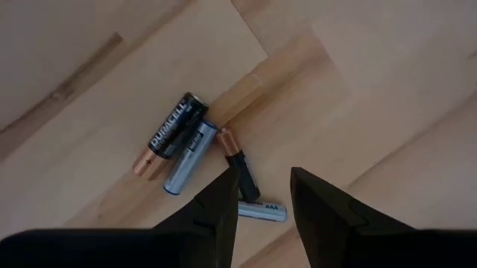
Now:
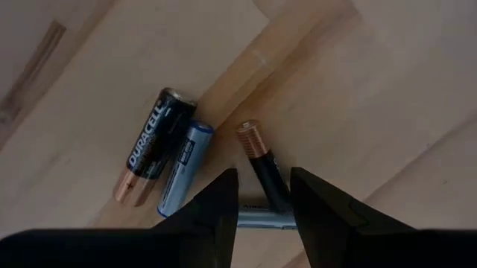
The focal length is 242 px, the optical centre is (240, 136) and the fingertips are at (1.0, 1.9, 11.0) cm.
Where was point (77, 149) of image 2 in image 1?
[111, 128]
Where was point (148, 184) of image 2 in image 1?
[162, 163]
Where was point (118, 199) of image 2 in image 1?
[136, 171]
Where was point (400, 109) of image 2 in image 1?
[353, 132]
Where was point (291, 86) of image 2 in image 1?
[277, 104]
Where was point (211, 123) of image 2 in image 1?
[216, 122]
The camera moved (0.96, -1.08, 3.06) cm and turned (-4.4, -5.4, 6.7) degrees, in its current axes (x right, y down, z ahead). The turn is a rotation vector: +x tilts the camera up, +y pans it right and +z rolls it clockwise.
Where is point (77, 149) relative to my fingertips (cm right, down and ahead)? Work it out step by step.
In image 1: (111, 128)
Lens distortion: small
Corrected for the turn = (111, 128) rotated by (4.4, 5.4, -6.7) degrees = (137, 123)
Disparity in x = 137 - 77 = 60 px
Pixels from centre = 137 - 240 = -103 px
Depth = (focal length * move right - pixels from centre * move ahead) / disparity = (242 * 0.96 - (-103) * 3.06) / 60 = (232.32 - (-315.18)) / 60 = 547.5 / 60 = 9.1 cm
Right of the camera = (x - centre x) * depth / focal length = (77 - 240) * 9.1 / 242 = -6.1 cm
Down from the camera = (y - centre y) * depth / focal length = (149 - 136) * 9.1 / 242 = 0.5 cm
Offset = (right, down, depth) - fingertips = (-6.1, 0.5, 9.1) - (1.0, 1.9, 11.0) = (-7.1, -1.4, -1.9) cm
Would the fingertips close on that exact spot? no
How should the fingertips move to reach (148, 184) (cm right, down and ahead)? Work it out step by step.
In image 1: (162, 163)
Lens distortion: small
Corrected for the turn = (162, 163) rotated by (4.4, 5.4, -6.7) degrees = (189, 151)
Disparity in x = 189 - 148 = 41 px
Pixels from centre = 189 - 240 = -51 px
Depth = (focal length * move right - pixels from centre * move ahead) / disparity = (242 * 0.96 - (-51) * 3.06) / 41 = (232.32 - (-156.06)) / 41 = 388.38 / 41 = 9.5 cm
Right of the camera = (x - centre x) * depth / focal length = (148 - 240) * 9.5 / 242 = -3.6 cm
Down from the camera = (y - centre y) * depth / focal length = (184 - 136) * 9.5 / 242 = 1.9 cm
Offset = (right, down, depth) - fingertips = (-3.6, 1.9, 9.5) - (1.0, 1.9, 11.0) = (-4.6, 0.0, -1.5) cm
Would the fingertips close on that exact spot? maybe
